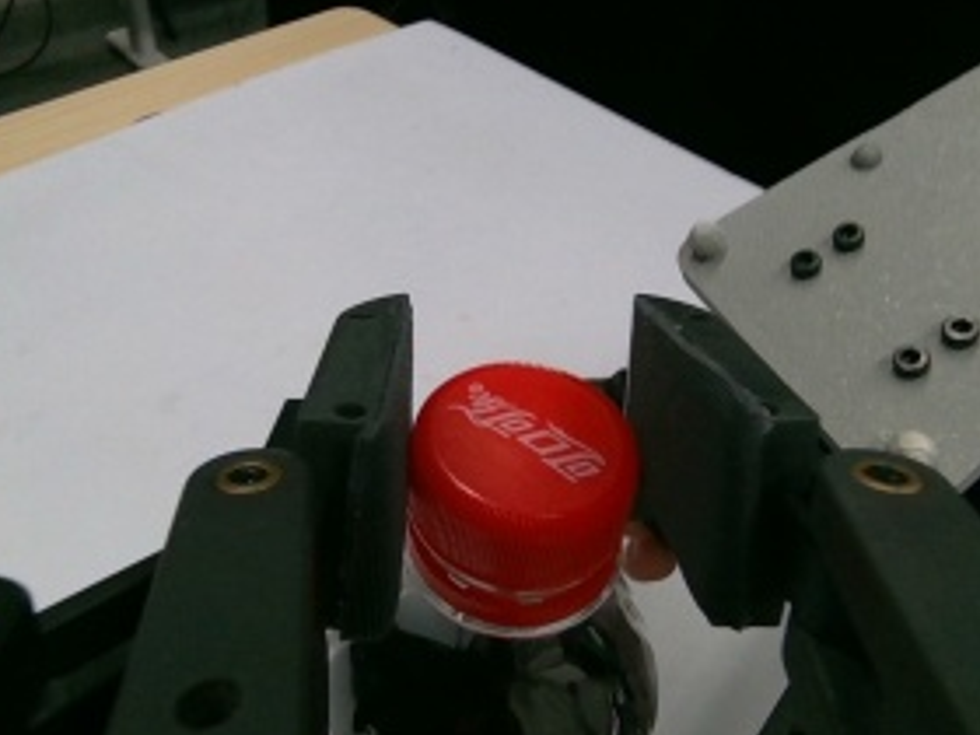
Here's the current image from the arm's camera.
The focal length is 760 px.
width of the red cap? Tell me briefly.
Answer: Something like 2.8 cm.
